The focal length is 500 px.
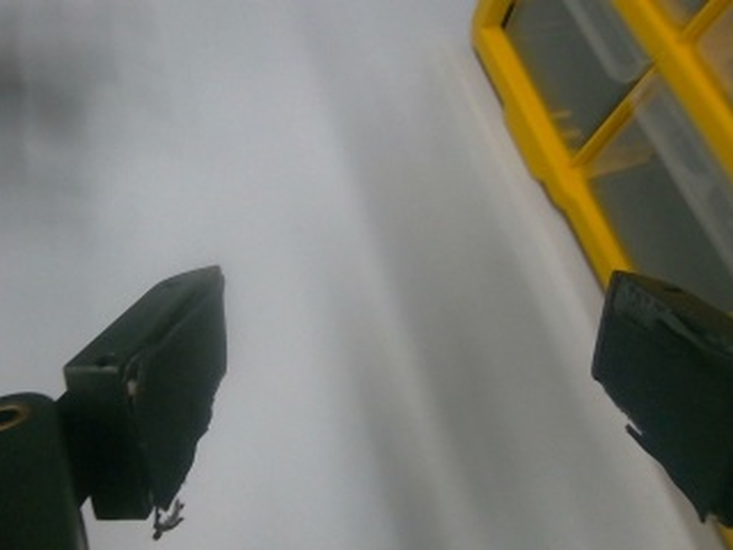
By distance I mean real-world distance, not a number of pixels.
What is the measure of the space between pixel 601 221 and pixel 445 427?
0.504 ft

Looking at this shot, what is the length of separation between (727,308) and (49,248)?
34.8cm

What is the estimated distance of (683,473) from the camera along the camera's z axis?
0.074m

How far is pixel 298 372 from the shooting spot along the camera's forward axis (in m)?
0.265

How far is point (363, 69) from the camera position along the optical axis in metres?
0.352

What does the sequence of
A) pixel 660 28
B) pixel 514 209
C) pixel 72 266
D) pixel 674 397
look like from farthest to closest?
pixel 514 209
pixel 72 266
pixel 660 28
pixel 674 397

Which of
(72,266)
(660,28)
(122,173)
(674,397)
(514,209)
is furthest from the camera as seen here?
(514,209)

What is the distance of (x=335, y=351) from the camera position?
0.893 feet

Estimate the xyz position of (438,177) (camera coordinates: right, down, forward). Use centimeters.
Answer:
(4.7, -6.3, 32.5)

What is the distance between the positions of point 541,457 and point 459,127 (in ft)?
0.706

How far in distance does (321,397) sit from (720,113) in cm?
22.4

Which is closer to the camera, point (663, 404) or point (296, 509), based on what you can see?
point (663, 404)

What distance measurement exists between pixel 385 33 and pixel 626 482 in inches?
13.06

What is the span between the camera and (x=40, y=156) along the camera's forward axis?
0.294m

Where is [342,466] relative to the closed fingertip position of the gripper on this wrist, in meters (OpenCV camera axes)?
(-0.020, 0.090, 0.138)

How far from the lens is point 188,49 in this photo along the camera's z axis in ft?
1.111

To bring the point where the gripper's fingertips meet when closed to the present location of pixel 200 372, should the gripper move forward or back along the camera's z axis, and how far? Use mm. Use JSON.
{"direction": "back", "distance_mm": 30}

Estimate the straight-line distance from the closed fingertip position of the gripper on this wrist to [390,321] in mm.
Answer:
172

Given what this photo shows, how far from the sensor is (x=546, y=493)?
0.848 feet

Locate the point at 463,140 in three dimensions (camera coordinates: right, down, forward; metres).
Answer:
(0.066, -0.091, 0.339)

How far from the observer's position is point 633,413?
0.275ft

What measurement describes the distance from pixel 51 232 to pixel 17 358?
7.2cm

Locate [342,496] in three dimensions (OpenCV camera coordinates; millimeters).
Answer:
(-12, 109, 245)

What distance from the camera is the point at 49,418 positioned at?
61 millimetres

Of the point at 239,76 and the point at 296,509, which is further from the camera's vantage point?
the point at 239,76

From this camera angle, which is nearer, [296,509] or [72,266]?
[296,509]

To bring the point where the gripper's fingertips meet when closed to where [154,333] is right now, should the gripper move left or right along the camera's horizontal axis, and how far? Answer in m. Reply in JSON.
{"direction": "left", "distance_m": 0.038}
